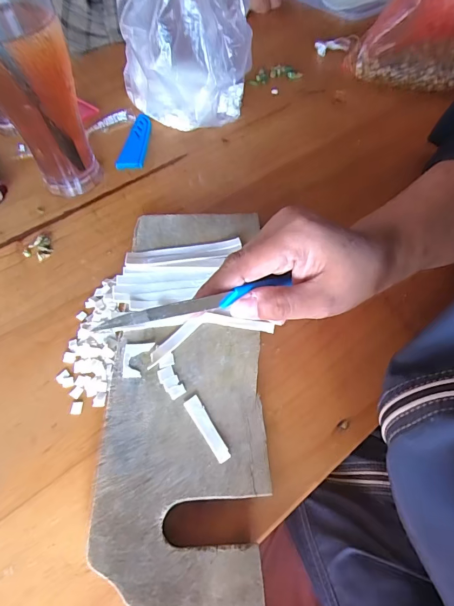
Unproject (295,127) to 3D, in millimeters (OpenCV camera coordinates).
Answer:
(76, -194, 409)

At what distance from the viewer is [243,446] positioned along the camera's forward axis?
0.22m

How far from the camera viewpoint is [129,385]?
23.9 centimetres

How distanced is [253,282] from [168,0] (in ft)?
0.90

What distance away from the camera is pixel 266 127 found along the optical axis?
16.05 inches

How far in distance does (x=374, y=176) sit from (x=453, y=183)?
10.6 cm

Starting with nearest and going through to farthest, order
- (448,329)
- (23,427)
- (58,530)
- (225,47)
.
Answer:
(448,329) → (58,530) → (23,427) → (225,47)

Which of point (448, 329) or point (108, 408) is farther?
point (108, 408)

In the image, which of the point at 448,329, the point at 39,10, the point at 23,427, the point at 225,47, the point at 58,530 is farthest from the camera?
the point at 225,47

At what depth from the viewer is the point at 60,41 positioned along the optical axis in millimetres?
274

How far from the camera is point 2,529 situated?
0.21 metres

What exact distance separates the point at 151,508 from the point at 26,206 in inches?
11.62

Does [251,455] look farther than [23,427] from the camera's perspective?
No

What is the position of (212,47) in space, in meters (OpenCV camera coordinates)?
(-0.014, -0.242, 0.349)

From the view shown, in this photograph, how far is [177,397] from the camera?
235 millimetres

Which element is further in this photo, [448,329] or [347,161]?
[347,161]

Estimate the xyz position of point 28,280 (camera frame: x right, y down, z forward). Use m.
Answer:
(-0.164, -0.019, 0.304)

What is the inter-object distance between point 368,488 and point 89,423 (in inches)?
8.85

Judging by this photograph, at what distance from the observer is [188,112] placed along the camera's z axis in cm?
40.4

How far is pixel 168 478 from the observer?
209 mm

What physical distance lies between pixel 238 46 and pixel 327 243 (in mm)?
239

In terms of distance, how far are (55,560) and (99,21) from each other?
611 mm

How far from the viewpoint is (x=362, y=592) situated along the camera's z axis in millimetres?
251
